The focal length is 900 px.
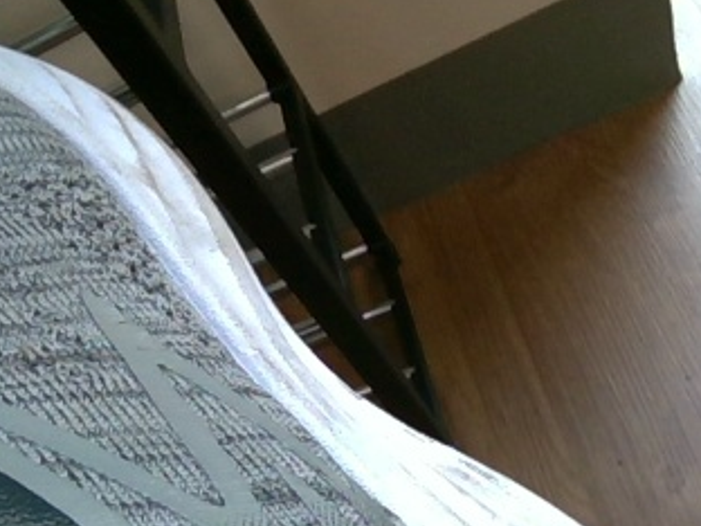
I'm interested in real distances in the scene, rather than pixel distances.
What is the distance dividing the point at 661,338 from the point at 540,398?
0.297 ft

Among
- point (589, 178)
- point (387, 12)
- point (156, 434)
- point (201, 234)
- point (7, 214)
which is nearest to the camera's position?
point (156, 434)

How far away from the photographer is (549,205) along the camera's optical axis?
70.7 cm

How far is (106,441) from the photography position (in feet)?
0.298

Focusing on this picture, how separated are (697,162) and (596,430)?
0.740ft

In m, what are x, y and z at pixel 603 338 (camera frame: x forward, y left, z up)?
(0.621, -0.175, -0.053)

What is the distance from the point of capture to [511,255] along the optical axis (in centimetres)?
69.5

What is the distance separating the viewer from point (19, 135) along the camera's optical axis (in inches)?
6.15

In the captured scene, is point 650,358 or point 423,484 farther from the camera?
point 650,358

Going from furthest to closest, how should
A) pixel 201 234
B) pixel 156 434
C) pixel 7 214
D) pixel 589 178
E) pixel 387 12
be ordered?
pixel 589 178 → pixel 387 12 → pixel 201 234 → pixel 7 214 → pixel 156 434

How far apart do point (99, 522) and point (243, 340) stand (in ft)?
0.226

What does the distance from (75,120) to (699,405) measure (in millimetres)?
498

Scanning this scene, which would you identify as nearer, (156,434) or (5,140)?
(156,434)

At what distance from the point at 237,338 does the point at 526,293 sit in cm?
54.4

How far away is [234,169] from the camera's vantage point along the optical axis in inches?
14.08

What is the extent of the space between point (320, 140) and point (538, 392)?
0.739ft

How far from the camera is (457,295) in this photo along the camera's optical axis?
0.691 m

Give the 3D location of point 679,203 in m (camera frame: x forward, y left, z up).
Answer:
(0.662, -0.239, 0.042)

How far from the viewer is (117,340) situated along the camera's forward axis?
0.373 ft

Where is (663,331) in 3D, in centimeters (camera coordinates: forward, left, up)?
(60.8, -21.2, -4.7)

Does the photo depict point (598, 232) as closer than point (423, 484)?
No

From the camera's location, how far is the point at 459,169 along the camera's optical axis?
0.635m

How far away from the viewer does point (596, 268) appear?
65.7cm
